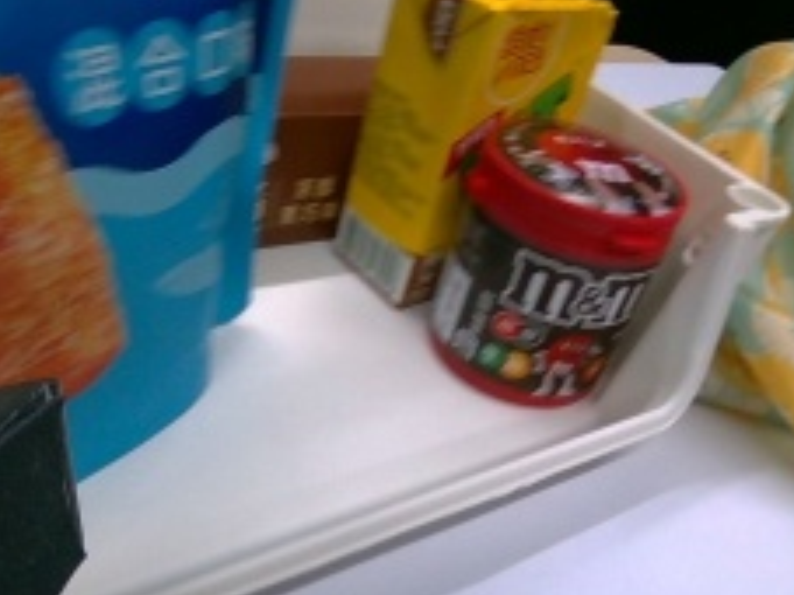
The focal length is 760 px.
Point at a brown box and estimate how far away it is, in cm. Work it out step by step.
Location: (330, 82)
Endpoints: (288, 241), (333, 58)
Size in the image = sqrt((333 - 288)^2 + (241 - 58)^2) = 188 px
Physical size: about 7.5 cm
Distance = focal length * physical size / size in the image = 760 * 7.5 / 188 = 30.3 cm
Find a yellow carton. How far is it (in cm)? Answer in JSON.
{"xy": [487, 57], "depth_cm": 22.3}
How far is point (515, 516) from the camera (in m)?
0.222
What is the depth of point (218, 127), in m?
0.171
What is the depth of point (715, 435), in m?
0.272
